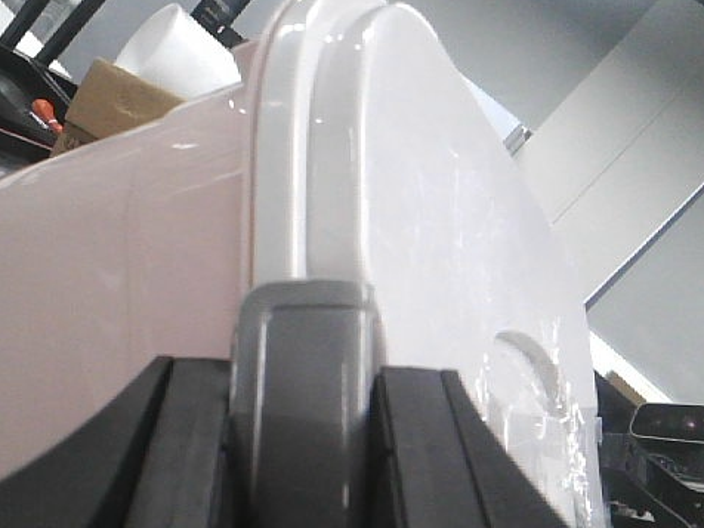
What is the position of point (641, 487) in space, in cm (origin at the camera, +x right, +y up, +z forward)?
(14.4, -11.2, 38.5)

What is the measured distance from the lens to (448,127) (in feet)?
0.634

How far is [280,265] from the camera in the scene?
0.118 metres

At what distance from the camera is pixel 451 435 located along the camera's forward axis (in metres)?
0.094

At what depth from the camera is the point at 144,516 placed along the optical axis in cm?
7.6

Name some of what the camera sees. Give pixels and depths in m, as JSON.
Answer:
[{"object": "white bin", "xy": [403, 203], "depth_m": 0.152}, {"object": "grey latch", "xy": [299, 314], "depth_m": 0.108}]

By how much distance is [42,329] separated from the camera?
156 mm

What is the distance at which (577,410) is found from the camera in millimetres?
262

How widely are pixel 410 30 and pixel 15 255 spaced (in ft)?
0.347

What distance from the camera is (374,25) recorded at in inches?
5.96

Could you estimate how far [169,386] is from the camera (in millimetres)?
101

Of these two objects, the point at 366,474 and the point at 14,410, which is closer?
the point at 366,474

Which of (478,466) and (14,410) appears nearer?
(478,466)

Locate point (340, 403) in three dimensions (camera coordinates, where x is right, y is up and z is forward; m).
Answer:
(-0.002, -0.019, 0.099)

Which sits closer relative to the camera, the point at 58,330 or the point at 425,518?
the point at 425,518

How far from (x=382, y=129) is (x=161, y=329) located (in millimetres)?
58

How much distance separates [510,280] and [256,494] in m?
0.149

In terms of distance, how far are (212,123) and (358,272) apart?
0.168 feet
